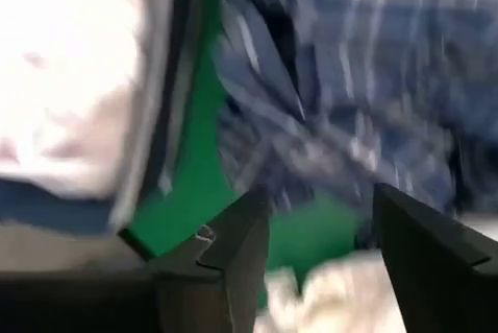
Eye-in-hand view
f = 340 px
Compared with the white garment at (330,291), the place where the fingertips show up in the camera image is higher.
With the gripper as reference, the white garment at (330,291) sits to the right.
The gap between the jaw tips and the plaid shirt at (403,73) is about 18.5 cm.
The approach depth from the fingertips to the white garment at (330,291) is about 16.5 cm.
